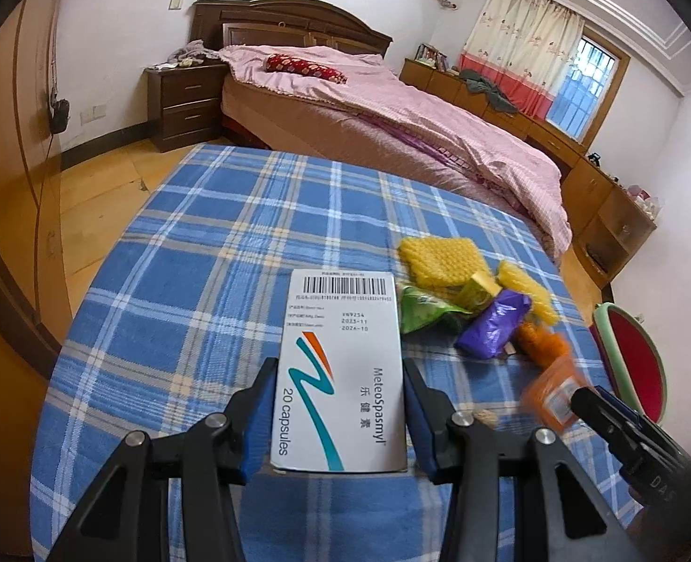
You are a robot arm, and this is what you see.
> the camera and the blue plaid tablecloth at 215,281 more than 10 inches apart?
No
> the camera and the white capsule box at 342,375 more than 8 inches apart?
No
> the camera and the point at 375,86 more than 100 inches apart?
No
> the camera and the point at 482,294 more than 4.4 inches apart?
Yes
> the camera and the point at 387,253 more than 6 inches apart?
Yes
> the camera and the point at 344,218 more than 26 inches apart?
No
